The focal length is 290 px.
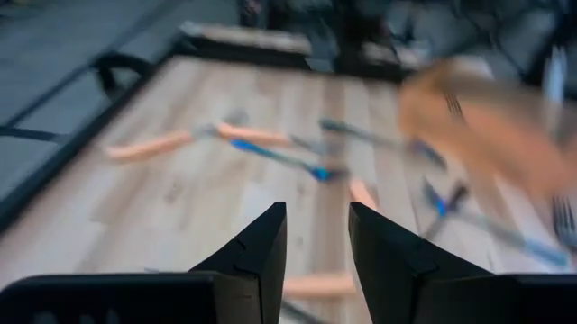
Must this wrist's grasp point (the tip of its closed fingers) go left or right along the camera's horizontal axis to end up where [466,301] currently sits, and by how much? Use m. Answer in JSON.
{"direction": "right", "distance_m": 0.017}

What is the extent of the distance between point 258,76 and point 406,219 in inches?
15.28

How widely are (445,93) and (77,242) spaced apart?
0.639 meters

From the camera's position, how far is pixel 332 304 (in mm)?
277

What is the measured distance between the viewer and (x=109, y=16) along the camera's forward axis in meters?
2.738

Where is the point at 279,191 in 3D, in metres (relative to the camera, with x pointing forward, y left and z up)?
(0.374, 0.016, -0.034)

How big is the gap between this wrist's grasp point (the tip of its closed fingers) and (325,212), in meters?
0.252

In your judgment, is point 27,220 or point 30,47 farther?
point 30,47

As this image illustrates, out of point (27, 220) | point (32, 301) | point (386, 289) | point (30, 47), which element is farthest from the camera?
point (30, 47)

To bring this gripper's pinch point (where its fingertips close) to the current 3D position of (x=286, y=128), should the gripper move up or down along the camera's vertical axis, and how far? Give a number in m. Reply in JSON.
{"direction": "up", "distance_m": 0.078}

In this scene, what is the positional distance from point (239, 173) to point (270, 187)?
0.159 ft

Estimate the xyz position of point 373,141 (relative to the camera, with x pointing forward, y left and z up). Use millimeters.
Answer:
(462, -130, 36)

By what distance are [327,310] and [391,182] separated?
0.202 meters

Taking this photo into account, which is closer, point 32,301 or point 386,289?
point 32,301

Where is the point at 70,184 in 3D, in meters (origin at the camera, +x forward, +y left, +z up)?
(0.352, 0.269, -0.025)

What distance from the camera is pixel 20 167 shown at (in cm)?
139.1

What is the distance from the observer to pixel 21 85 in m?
1.864

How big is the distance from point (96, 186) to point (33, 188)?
0.063 metres

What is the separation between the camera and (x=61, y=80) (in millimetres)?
1939

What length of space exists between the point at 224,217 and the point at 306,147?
16.7 cm

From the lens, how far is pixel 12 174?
4.465 ft

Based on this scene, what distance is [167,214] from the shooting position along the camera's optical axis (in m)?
0.335

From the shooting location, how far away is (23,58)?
82.39 inches

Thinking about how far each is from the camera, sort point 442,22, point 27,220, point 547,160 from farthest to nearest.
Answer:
1. point 442,22
2. point 547,160
3. point 27,220

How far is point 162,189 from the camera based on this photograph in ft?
1.183

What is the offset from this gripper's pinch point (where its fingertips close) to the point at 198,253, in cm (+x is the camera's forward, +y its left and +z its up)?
(19.4, 10.7, -7.4)
